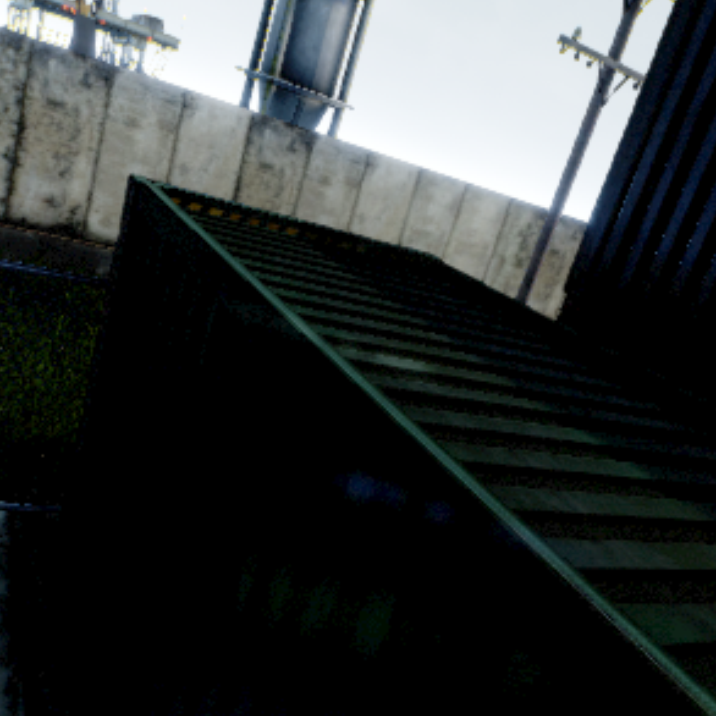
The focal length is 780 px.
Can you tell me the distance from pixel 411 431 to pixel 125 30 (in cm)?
7751

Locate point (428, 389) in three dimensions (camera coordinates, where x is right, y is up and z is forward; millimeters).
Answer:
(293, -138, 3128)

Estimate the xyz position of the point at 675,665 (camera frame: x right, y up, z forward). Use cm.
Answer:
(60, -58, 140)

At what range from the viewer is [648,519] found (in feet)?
8.07

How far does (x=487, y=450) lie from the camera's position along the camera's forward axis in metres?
2.62

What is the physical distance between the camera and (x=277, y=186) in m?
15.3

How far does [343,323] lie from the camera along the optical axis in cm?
381

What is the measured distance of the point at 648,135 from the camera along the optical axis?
7.15 m

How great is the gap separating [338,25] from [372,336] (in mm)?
31781

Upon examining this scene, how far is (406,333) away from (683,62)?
4646 mm

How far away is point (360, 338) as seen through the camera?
142 inches

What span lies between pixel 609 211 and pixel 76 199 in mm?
9792

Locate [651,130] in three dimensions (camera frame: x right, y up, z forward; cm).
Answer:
(267, 203, 715)

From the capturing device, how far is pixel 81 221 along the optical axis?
14.1 m

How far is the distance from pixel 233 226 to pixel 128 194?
2.55 feet

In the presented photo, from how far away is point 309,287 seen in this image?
4399 mm

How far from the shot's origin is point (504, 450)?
8.77 ft
